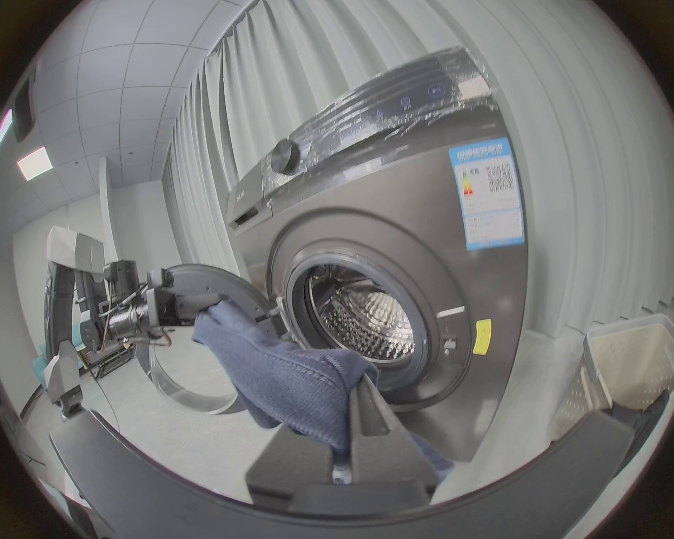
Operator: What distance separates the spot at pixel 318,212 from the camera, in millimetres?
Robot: The spot at pixel 318,212 sits about 283 millimetres away.
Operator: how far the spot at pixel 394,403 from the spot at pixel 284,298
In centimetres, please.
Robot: approx 36 centimetres
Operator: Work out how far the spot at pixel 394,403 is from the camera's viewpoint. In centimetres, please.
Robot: Looks like 34 centimetres.
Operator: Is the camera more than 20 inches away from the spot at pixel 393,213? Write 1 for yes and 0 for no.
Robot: 0
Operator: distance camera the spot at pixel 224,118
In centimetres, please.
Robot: Somewhere near 102 centimetres.
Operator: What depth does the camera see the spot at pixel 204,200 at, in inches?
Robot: That's 52 inches.
